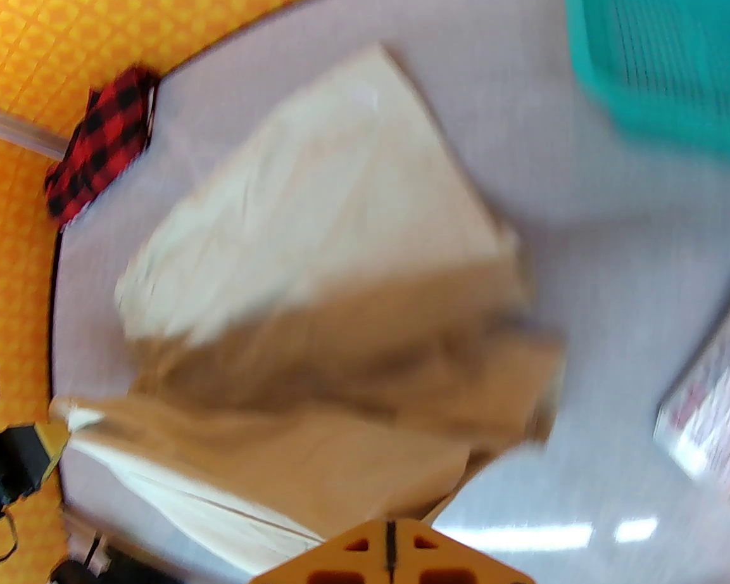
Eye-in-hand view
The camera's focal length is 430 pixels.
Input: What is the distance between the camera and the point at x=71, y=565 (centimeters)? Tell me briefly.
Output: The camera is separated from the point at x=71, y=565 by 34.1 cm.
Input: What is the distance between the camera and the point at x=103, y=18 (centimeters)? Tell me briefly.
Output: The camera is separated from the point at x=103, y=18 by 41.4 cm.
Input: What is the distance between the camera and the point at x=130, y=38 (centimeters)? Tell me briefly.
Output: The camera is separated from the point at x=130, y=38 by 47.5 cm.
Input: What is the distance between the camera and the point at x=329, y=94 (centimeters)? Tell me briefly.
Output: The camera is separated from the point at x=329, y=94 by 39.1 cm.
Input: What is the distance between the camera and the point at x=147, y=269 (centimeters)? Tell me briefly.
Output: The camera is separated from the point at x=147, y=269 by 46.3 cm.
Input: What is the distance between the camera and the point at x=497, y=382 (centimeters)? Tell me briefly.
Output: The camera is separated from the point at x=497, y=382 by 27.2 cm.
